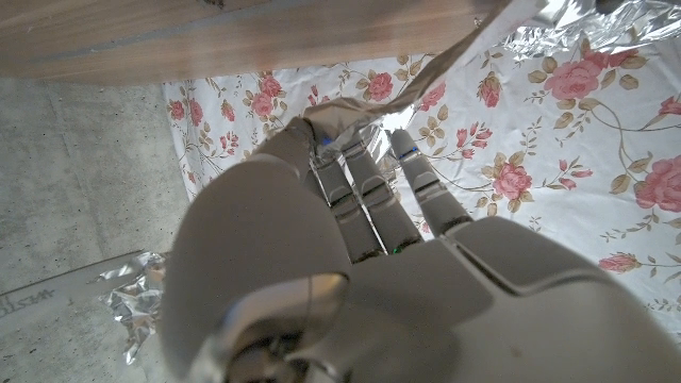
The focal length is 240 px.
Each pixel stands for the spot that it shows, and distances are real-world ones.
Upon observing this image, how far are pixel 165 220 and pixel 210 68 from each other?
58.1cm

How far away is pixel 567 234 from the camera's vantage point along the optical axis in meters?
0.413

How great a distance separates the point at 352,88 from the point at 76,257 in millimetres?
812

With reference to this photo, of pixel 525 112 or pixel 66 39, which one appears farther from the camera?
pixel 525 112

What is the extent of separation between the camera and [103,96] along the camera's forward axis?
643mm

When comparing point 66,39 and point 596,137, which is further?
point 596,137

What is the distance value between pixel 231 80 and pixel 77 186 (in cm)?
47.8

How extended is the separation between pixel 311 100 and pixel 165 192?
0.644 metres

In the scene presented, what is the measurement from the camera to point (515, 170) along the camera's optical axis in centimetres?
41.5

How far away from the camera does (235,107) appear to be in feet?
1.999

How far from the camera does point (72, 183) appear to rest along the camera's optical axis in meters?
0.605

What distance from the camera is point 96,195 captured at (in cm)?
65.0

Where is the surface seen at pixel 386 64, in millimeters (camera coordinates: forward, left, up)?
(450, -99, 232)

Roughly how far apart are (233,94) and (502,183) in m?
0.624

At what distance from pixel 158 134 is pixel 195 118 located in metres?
0.232

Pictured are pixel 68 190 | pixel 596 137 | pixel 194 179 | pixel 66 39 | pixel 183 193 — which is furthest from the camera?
pixel 183 193

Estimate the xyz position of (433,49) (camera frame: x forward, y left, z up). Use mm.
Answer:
(392, -163, 225)

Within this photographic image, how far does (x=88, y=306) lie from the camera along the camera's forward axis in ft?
2.154

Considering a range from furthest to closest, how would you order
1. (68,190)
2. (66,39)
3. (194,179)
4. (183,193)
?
(183,193)
(194,179)
(68,190)
(66,39)

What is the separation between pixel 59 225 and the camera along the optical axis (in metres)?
0.587

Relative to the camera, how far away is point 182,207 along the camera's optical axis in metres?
0.890

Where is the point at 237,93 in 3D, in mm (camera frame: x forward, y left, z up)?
(592, 244, 240)

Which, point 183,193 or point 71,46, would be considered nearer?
point 71,46
